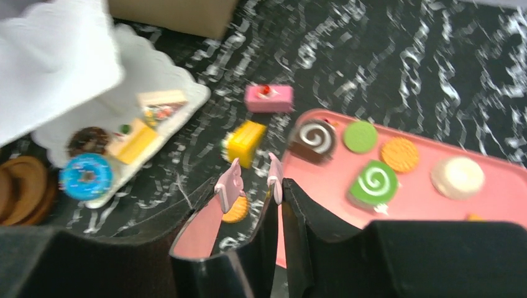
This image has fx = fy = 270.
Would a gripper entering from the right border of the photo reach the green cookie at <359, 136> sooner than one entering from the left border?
yes
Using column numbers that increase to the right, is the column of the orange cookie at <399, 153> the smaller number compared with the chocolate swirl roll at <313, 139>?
no
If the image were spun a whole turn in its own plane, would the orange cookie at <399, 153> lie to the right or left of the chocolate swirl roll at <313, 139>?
right
